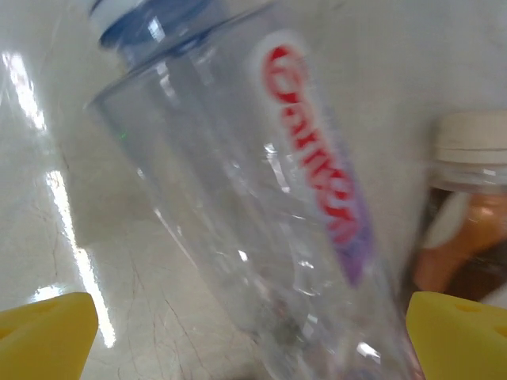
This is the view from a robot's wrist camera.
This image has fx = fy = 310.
How far in front of the end effector tip, along its axis, is the copper Nescafe bottle located at (460, 255)? A rough figure will do. Tell me briefly.
Answer: 26 millimeters or so.
For alignment with the crushed blue-labelled bottle located at (223, 122), what lateral step should the arm take? A rough figure will do. Tell me briefly.
Answer: 10 millimeters left, roughly.
Gripper needs to go left or right to reach the copper Nescafe bottle located at (460, 255)? Answer in a sentence.
Answer: I'd say right.
Robot, how far forward along the approach axis is the crushed blue-labelled bottle located at (223, 122) from your fingertips? A rough figure will do. Tell me briefly.
Answer: Something like 44 millimeters.
